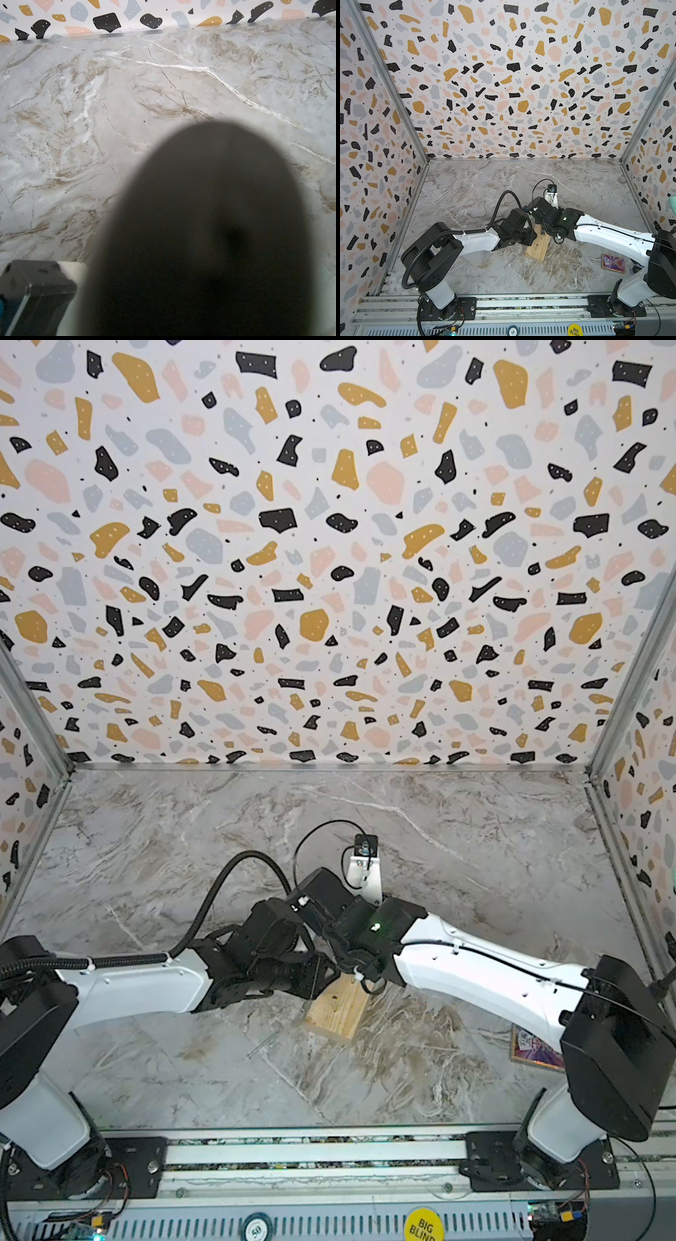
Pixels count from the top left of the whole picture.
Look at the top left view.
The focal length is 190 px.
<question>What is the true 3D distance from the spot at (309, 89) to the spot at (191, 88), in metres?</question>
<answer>About 0.214 metres.</answer>
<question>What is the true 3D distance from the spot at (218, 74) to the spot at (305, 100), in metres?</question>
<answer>About 0.161 metres.</answer>
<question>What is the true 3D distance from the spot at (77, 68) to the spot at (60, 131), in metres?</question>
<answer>About 0.141 metres.</answer>
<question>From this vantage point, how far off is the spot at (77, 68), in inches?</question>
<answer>About 15.3 inches.</answer>
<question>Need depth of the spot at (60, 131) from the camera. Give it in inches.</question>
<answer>About 13.1 inches.</answer>
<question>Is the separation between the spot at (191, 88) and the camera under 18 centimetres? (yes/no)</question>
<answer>No.</answer>
